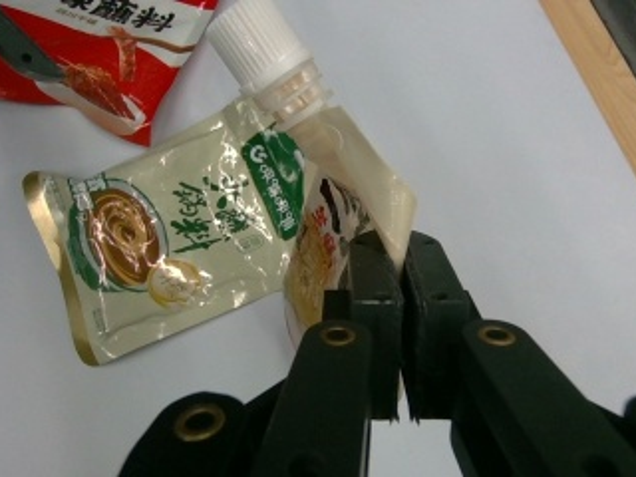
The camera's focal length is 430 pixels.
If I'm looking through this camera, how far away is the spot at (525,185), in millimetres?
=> ~328 millimetres.
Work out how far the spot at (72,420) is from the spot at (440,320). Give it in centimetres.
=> ~24.6 centimetres.
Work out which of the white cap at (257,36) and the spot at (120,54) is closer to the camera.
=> The white cap at (257,36).
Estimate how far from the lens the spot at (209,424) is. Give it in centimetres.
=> ~5.8 centimetres.
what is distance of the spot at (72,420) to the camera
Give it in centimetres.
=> ~24.6 centimetres.
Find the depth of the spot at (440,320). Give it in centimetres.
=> ~7.5 centimetres.
